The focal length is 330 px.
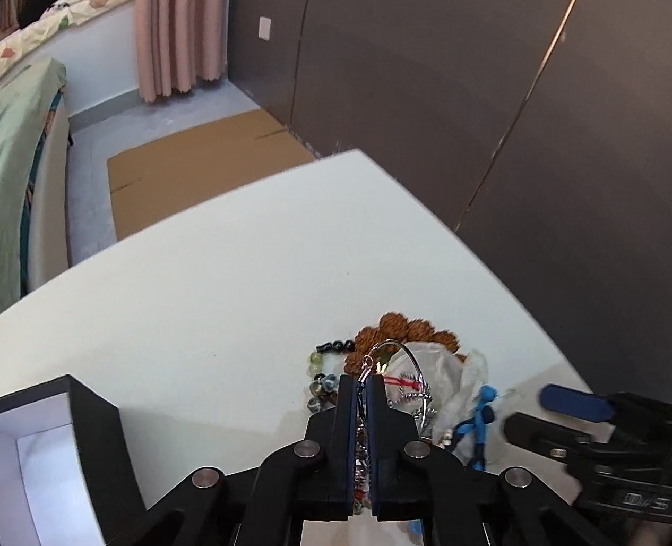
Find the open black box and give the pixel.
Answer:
(38, 462)

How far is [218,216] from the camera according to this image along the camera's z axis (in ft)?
0.837

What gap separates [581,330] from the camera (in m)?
0.503

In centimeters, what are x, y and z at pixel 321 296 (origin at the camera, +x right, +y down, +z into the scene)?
(-1.0, 1.6, 22.4)

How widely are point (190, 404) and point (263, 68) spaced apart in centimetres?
131.9

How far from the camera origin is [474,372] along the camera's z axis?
6.65 inches

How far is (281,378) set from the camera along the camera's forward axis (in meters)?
0.187

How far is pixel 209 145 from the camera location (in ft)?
3.480

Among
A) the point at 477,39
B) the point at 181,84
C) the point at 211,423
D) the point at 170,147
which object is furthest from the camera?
the point at 181,84

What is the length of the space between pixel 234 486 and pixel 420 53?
75.2cm

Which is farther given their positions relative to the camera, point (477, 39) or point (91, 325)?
point (477, 39)

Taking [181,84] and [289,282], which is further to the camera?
[181,84]

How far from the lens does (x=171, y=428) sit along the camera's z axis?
6.19 inches

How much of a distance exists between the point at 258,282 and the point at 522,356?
0.660ft

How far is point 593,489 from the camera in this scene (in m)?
0.080

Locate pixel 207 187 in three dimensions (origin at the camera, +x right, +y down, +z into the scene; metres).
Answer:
(-0.392, -0.264, 0.924)

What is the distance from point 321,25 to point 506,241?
0.785 meters

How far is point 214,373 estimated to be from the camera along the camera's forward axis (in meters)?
0.182
